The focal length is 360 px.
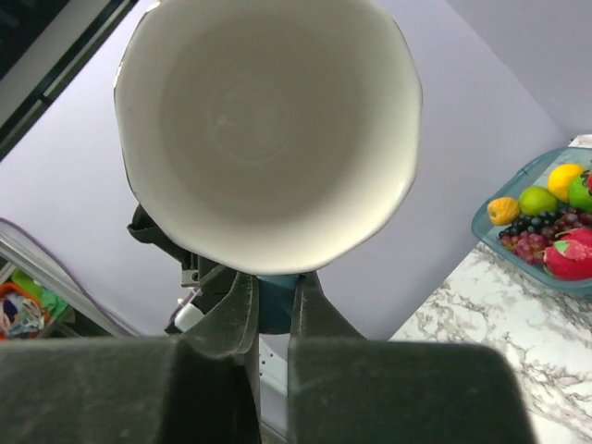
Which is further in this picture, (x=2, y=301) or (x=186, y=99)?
(x=2, y=301)

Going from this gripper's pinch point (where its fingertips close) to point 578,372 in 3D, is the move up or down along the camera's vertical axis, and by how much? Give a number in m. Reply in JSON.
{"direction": "down", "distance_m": 0.188}

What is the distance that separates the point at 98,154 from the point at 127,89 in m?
0.79

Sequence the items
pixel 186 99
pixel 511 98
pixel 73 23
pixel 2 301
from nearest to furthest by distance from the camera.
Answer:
1. pixel 186 99
2. pixel 511 98
3. pixel 2 301
4. pixel 73 23

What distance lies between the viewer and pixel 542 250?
63.0cm

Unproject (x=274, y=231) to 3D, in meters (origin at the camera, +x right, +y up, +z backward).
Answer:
(-0.008, -0.002, -0.114)

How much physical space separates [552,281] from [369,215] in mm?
565

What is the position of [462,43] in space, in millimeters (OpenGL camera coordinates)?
(376, 414, -827)

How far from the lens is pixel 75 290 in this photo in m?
0.79

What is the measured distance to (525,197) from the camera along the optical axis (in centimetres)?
73.9

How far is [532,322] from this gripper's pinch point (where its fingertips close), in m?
0.63

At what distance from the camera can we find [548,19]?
2.217 ft

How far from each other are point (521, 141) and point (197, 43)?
0.98 meters

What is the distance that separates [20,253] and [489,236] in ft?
3.24

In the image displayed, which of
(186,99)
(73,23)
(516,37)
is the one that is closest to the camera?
(186,99)

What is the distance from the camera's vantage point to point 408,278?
90.0 cm

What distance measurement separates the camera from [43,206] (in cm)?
77.5

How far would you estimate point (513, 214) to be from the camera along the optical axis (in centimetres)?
74.3

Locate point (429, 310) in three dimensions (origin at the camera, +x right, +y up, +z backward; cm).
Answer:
(30.5, -20.1, -84.2)

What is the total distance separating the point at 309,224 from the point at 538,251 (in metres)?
0.67

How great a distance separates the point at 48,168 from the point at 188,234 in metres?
0.84

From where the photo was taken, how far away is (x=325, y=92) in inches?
4.45

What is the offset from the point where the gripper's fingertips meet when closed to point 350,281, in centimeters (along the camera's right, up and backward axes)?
(13.2, -12.1, -73.6)

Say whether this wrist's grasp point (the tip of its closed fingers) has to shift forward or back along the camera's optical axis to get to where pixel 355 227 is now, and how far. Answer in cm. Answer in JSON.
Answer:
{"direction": "back", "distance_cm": 4.0}

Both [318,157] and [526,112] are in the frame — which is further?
[526,112]

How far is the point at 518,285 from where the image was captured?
2.263 ft

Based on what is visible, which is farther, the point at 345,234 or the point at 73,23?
the point at 73,23
